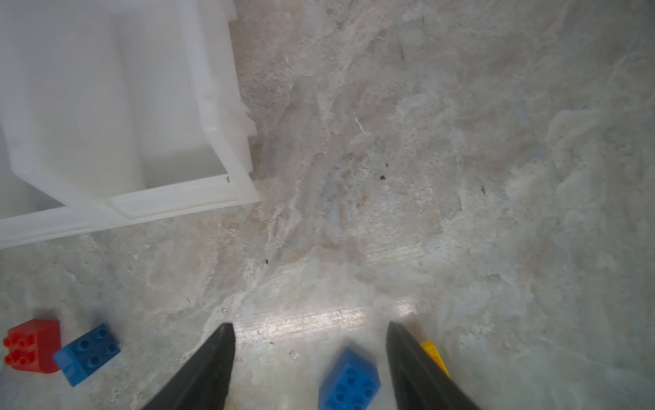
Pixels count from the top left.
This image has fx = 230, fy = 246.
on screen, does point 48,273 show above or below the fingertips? Above.
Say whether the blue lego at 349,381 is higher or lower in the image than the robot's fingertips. Lower.
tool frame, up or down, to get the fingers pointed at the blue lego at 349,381 Down.
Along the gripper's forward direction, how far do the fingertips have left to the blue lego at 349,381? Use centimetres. 4.4 centimetres.
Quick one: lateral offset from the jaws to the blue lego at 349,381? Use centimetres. 3.2 centimetres to the right.
